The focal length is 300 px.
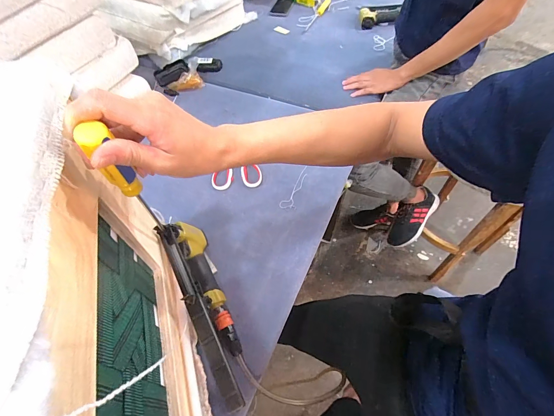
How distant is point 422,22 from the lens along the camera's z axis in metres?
0.829

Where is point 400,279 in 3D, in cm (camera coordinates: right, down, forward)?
(60.1, 35.0, 144.0)

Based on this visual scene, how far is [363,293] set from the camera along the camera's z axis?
1.397 m

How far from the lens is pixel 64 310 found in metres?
0.207

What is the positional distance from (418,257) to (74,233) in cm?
155.0

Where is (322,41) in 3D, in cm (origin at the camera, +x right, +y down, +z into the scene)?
(17.5, -64.5, 116.4)

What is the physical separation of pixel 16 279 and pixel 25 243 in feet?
0.082

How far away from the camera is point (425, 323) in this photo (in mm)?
415

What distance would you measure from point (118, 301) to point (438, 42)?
34.37 inches

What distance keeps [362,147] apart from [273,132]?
0.124 m

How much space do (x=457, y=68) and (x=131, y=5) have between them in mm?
1038

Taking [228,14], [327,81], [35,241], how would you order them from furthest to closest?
[228,14], [327,81], [35,241]

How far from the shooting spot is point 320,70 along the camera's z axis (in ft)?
3.431

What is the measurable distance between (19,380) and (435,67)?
965mm

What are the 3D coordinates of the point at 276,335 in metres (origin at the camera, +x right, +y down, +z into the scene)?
(-0.001, 0.232, 0.536)

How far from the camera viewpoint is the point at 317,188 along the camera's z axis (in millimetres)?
721

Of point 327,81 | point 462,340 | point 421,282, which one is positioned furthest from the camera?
point 421,282

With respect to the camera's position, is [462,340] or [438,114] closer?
[438,114]

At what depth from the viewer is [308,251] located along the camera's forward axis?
62.9 centimetres

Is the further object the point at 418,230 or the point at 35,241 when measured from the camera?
the point at 418,230

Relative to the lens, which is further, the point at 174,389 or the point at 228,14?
the point at 228,14

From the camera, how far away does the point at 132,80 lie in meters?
0.912

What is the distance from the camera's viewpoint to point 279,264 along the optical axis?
610mm
